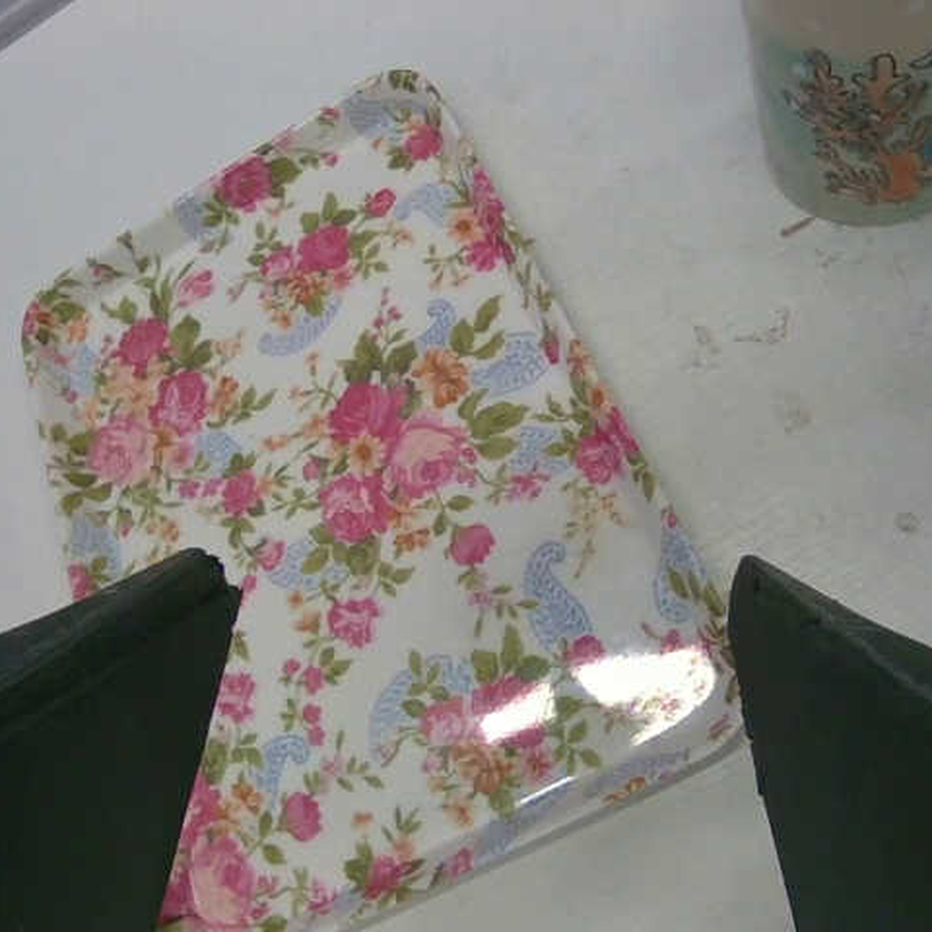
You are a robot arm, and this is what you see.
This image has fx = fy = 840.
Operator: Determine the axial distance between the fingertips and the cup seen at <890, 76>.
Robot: Approximately 14.1 centimeters.
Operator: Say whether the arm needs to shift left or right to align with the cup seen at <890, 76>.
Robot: Going by the photo, right.
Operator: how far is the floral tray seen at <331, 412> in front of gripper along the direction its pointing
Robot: I'd say 14.2 centimeters.
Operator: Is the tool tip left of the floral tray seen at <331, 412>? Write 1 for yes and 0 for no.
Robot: 0
